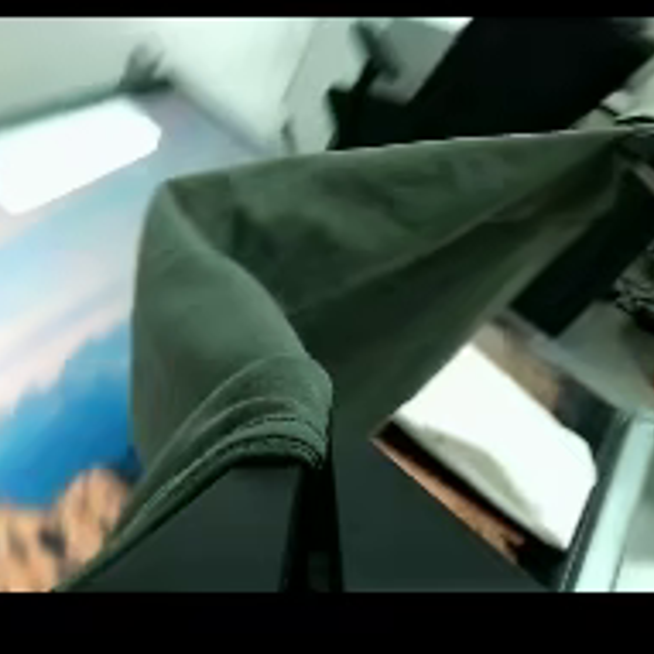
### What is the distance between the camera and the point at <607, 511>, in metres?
1.025

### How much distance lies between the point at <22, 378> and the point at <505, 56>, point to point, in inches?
47.9

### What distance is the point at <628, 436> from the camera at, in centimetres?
115.5

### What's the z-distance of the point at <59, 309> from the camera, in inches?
35.5

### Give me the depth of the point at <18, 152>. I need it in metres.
1.073

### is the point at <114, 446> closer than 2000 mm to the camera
yes

